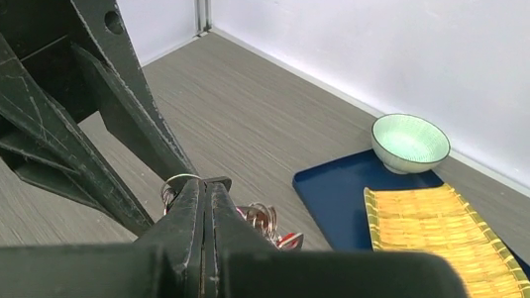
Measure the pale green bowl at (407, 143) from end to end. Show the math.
Actual size ≈ 11.4 cm
Opposite edges: (372, 145), (448, 140)
Size in pixels = sqrt((448 - 372)^2 + (145 - 140)^2) = 76 px
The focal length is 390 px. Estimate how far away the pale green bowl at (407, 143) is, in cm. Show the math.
Depth = focal length * actual size / size in pixels = 390 * 11.4 / 76 = 58.5 cm
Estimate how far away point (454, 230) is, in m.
0.515
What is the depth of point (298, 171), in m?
0.600
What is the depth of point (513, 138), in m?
0.581
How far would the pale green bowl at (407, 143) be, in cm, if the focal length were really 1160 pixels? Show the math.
Depth = focal length * actual size / size in pixels = 1160 * 11.4 / 76 = 174.0 cm
